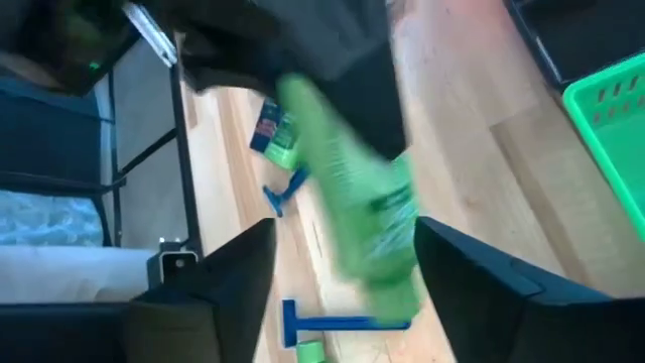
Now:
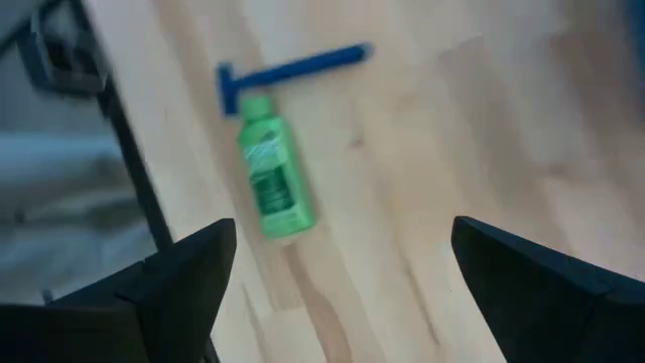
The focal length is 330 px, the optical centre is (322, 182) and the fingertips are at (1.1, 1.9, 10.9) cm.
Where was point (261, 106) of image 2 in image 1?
[315, 356]
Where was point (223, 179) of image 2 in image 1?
out of view
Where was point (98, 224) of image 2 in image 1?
out of view
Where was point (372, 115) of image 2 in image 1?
out of view
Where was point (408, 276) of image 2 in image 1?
out of view
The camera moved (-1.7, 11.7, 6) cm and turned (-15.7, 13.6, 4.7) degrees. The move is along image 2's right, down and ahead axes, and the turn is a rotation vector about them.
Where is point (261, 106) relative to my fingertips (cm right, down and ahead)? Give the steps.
Same point in image 1: (315, 356)
Lens distortion: small
With the camera's turn undone = (315, 356) rotated by (15.7, -13.6, -4.7) degrees = (249, 259)
Parallax in y = 259 - 106 = 153 px
Pixels from centre = 259 - 182 = 77 px
Depth = (focal length * move down - pixels from centre * move ahead) / parallax = (330 * 11.7 - 77 * 6) / 153 = (3861 - 462) / 153 = 3399 / 153 = 22.2 cm
Right of the camera = (x - centre x) * depth / focal length = (261 - 322) * 22.2 / 330 = -4.1 cm
Down from the camera = (y - centre y) * depth / focal length = (106 - 182) * 22.2 / 330 = -5.1 cm
From the fingertips = (right, down, depth) - fingertips = (-4.1, -5.1, 22.2) - (1.1, 1.9, 10.9) = (-5.2, -7.0, 11.3) cm
Between the fingers? no
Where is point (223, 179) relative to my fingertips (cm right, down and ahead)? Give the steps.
Same point in image 1: out of view, so can't triangulate
Estimated depth ~ 26.1 cm
Right of the camera = (x - centre x) * depth / focal length = (223 - 322) * 26.1 / 330 = -7.8 cm
Down from the camera = (y - centre y) * depth / focal length = (179 - 182) * 26.1 / 330 = -0.2 cm
From the fingertips = (right, down, depth) - fingertips = (-7.8, -0.2, 26.1) - (1.1, 1.9, 10.9) = (-8.9, -2.1, 15.2) cm
Between the fingers? no
